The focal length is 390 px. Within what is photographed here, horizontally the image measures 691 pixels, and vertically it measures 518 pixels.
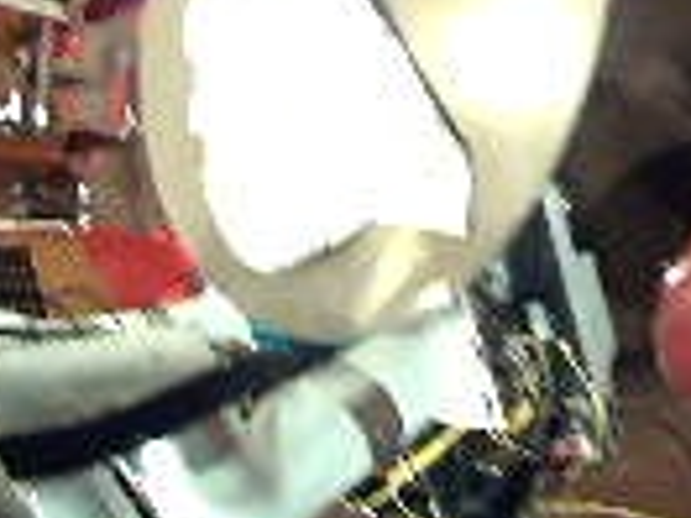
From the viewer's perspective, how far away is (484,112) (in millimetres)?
272

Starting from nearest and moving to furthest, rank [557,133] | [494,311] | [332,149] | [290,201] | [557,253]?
[557,133] < [332,149] < [290,201] < [494,311] < [557,253]

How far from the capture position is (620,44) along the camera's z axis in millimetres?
687

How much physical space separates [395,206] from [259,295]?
28.7 centimetres

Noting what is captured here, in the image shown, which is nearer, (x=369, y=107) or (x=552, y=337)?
(x=369, y=107)

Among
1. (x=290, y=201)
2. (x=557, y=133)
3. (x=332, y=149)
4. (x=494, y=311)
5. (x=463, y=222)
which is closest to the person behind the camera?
(x=557, y=133)

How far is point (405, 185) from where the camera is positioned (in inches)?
12.80

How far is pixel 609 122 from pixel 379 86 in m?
0.783

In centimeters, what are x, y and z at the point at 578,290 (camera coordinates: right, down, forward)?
(48.2, 10.7, 81.5)

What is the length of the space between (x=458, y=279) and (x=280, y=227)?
0.187m

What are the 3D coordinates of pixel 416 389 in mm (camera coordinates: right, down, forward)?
(56, 123, 390)

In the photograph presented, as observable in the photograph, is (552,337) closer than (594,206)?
Yes

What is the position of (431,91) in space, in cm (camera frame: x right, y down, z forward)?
(6.6, -13.2, 30.0)

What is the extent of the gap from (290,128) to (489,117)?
192 millimetres

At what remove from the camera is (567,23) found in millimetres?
203

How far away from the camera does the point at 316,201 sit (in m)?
0.388

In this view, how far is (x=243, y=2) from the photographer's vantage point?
0.404 meters

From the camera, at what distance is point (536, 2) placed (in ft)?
0.700

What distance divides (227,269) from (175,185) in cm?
19.8

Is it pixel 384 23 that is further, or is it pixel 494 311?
pixel 494 311

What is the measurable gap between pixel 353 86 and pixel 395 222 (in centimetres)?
12.4

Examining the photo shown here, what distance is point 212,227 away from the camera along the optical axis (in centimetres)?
62.6

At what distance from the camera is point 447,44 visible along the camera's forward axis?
27.6 cm
